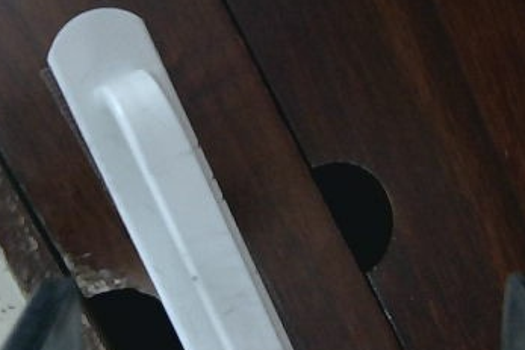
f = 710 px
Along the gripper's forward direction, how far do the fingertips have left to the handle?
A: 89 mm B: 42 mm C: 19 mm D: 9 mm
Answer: C: 19 mm
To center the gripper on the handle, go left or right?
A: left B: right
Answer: A: left
